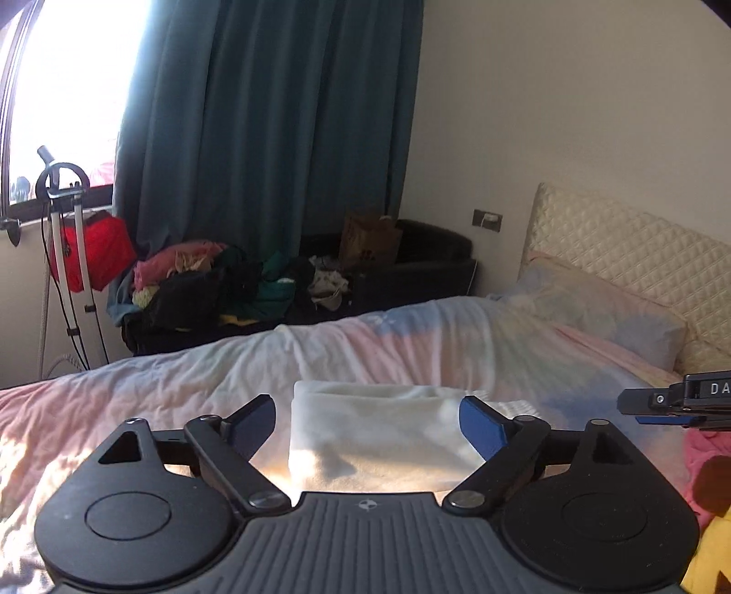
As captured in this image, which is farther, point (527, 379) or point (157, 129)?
point (157, 129)

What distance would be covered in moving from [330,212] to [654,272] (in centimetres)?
159.3

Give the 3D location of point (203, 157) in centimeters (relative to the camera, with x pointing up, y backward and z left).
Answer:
(73.7, -130.9, 75.5)

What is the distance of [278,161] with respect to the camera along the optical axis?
152.2cm

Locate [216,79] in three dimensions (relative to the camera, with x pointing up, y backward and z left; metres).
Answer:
(1.092, -1.157, 0.693)

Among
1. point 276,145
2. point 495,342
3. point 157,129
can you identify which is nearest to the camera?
point 495,342

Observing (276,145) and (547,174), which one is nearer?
(547,174)

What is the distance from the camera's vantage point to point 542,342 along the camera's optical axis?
85.3 cm

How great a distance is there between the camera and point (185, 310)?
102.1cm

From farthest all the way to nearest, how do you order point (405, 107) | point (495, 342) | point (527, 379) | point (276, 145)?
point (405, 107) > point (276, 145) > point (495, 342) > point (527, 379)

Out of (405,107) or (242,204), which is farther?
(405,107)

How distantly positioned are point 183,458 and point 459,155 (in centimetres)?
187.4

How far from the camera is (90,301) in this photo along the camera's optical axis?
3.198 ft

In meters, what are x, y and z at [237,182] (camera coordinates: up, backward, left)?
(0.645, -1.451, 0.620)

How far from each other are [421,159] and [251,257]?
3.690 ft

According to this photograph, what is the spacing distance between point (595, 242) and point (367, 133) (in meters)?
1.344

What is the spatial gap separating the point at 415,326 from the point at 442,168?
127.2 centimetres

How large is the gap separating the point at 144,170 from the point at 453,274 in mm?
1481

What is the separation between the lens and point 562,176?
119.4cm

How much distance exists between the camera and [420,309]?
3.169ft

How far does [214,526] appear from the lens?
1.93 inches

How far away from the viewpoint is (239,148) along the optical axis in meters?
1.383

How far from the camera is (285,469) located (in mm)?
433
